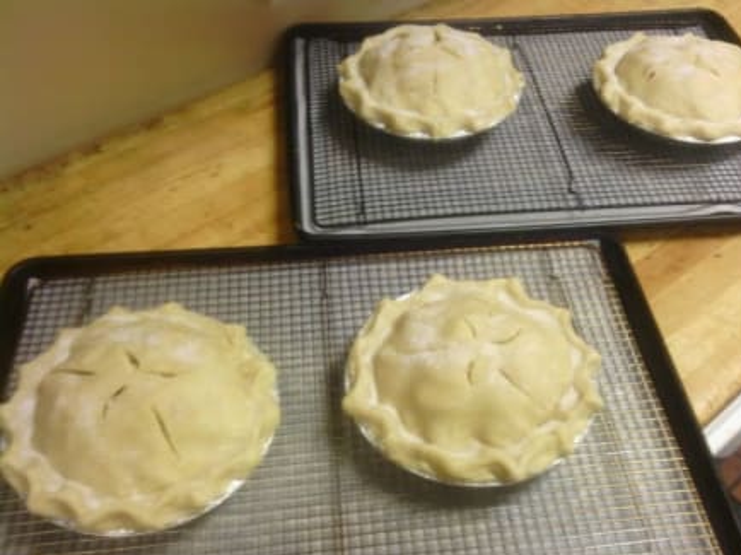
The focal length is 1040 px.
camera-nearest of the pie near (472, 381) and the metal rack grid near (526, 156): pie
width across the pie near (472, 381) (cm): 23.4
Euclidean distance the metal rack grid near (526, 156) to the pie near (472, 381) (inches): 14.2
